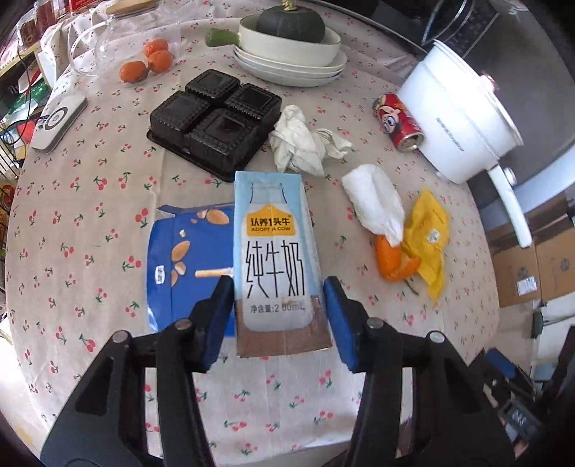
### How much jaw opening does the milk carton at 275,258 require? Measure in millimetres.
44 millimetres

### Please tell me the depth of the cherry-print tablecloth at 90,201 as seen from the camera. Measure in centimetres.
15.4 centimetres

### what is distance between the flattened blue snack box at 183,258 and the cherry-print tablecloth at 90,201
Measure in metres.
0.122 metres

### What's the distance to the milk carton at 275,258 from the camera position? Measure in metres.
0.112 metres

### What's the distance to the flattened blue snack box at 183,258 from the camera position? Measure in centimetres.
14.6 centimetres

